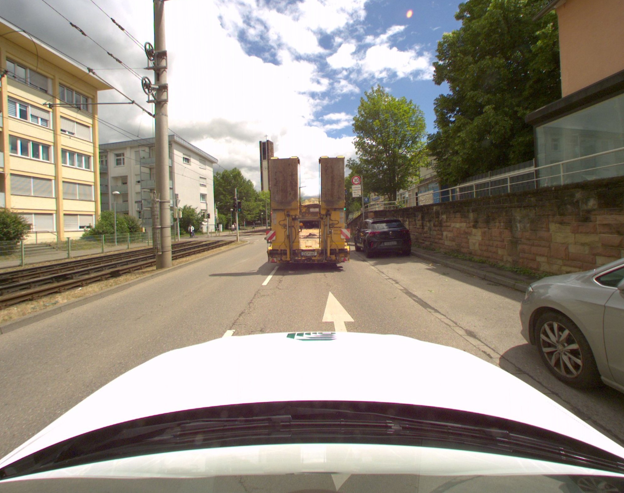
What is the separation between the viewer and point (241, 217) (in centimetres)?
6302

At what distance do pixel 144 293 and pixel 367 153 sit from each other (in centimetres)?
1828

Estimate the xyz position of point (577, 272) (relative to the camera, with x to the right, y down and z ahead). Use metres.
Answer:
(2.39, 0.22, 2.79)

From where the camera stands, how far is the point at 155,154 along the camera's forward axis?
10085mm

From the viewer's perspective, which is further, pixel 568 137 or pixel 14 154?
pixel 14 154

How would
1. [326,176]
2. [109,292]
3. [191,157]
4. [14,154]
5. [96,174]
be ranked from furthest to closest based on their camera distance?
[191,157] > [96,174] > [14,154] > [326,176] > [109,292]

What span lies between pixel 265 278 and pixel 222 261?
13.3 feet

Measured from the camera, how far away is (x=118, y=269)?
38.6ft

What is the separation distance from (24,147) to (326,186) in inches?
1094

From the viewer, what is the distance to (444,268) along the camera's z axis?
8797mm

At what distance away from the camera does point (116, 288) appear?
6849 mm

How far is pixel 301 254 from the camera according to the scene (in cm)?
938

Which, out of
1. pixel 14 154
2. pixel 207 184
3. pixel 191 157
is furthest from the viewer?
pixel 207 184

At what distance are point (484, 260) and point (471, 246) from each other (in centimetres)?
76

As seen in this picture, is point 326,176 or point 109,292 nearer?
point 109,292

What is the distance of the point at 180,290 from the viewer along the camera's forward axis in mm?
6929

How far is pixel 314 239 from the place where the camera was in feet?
35.4

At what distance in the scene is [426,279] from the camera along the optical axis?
7512 millimetres

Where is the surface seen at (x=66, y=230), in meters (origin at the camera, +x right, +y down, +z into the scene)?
(-19.98, -1.32, 24.12)

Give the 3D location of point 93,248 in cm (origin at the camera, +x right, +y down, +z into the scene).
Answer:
(-1539, 9, 2100)

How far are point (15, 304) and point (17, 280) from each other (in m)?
4.39

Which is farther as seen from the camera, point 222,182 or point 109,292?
point 222,182

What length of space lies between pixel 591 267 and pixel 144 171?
49568mm
